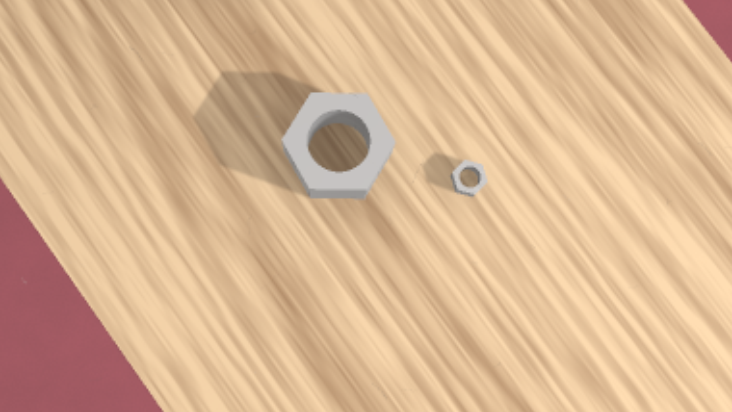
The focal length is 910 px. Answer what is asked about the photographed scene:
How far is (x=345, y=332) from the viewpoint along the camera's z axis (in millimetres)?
362

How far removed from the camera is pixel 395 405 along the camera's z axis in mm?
358

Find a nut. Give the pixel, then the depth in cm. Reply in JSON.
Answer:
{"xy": [345, 114], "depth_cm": 36.1}

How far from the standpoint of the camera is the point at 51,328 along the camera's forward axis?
1.171 ft

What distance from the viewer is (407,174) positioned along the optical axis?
1.227 ft

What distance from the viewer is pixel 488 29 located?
0.386m

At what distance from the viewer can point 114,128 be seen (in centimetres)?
37.1

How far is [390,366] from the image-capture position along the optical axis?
36.1 cm

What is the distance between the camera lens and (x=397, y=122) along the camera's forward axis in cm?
37.8
